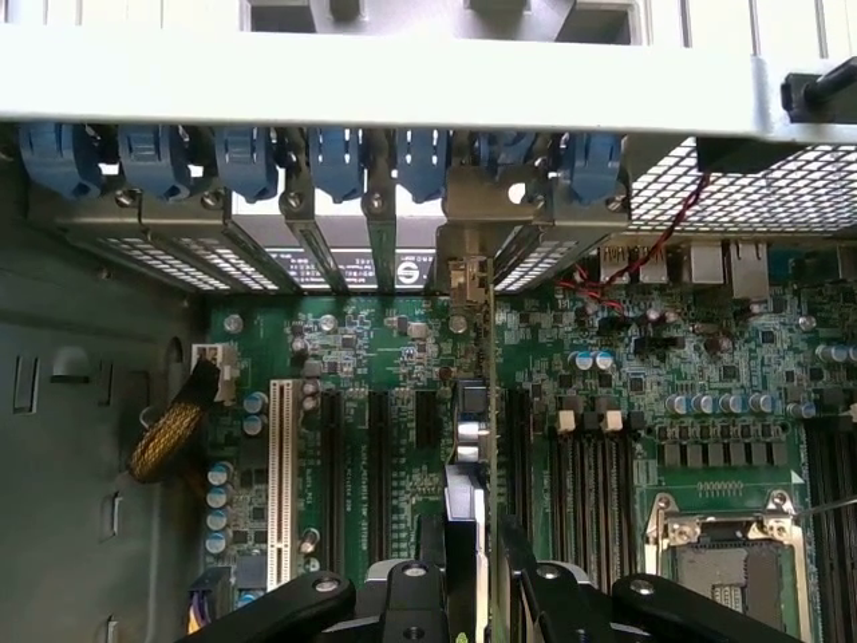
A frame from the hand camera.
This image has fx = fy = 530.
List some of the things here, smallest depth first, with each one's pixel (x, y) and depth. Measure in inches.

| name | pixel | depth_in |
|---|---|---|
| blue plastic latch | [63, 160] | 4.5 |
| blue plastic latch | [154, 158] | 4.5 |
| blue plastic latch | [422, 153] | 4.7 |
| blue plastic latch | [247, 165] | 4.7 |
| blue plastic latch | [335, 162] | 4.7 |
| blue plastic latch | [591, 162] | 4.8 |
| white expansion slot | [283, 401] | 8.8 |
| black memory slot | [332, 434] | 9.1 |
| black memory slot | [379, 457] | 9.1 |
| black memory slot | [427, 417] | 9.2 |
| black memory slot | [517, 422] | 9.3 |
| black memory slot | [600, 472] | 9.3 |
| black memory slot | [560, 449] | 9.4 |
| red black wire | [581, 283] | 9.4 |
| black memory slot | [832, 454] | 9.7 |

